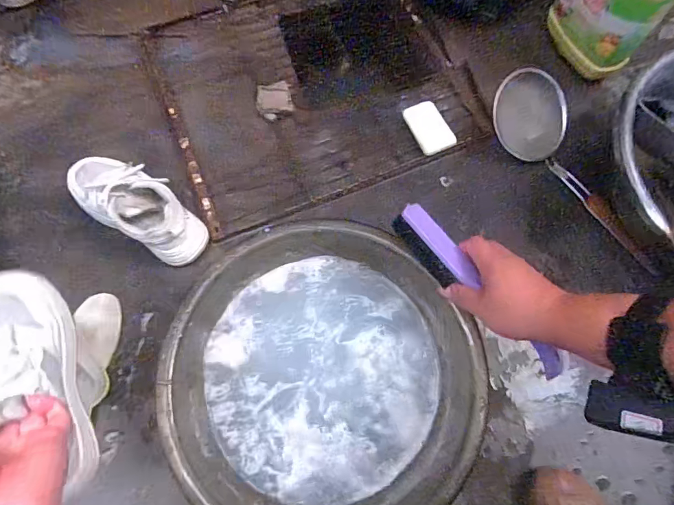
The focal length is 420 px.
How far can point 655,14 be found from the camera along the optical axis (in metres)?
0.578

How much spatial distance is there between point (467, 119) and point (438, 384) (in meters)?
0.425

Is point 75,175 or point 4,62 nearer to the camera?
point 75,175

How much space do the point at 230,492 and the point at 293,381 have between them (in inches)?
5.07

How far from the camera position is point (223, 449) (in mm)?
484

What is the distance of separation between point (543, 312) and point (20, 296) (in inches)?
19.64

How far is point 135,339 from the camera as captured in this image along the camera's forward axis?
1.932ft

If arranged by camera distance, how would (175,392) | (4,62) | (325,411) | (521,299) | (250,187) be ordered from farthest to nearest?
(4,62)
(250,187)
(325,411)
(175,392)
(521,299)

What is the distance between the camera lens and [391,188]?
2.144ft

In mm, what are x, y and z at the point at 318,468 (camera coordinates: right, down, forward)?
(-21, 245, 481)

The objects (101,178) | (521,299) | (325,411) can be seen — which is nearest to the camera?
(521,299)

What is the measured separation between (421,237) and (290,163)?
305 mm

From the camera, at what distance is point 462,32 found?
0.717 m

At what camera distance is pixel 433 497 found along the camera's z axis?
16.38 inches

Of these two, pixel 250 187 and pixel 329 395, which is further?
pixel 250 187

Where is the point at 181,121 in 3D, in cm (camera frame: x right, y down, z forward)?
(-25.7, -21.6, 70.2)

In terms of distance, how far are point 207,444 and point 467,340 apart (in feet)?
1.014

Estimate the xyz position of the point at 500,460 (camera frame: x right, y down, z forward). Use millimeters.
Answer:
(205, 261, 532)

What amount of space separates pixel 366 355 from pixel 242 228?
27.1 centimetres

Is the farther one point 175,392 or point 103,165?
point 103,165

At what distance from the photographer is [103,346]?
22.71 inches

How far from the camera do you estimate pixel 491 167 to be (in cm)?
67.5

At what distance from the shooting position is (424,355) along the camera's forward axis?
52.4cm
